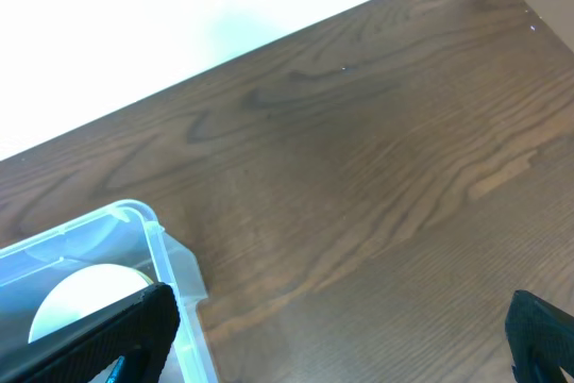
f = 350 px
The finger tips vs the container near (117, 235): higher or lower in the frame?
lower

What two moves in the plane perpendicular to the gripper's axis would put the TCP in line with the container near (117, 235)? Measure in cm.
21.0 cm to the left, 10.3 cm down

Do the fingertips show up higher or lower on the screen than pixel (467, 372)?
higher

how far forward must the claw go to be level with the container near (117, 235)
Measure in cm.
20.5 cm

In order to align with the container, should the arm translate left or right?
left

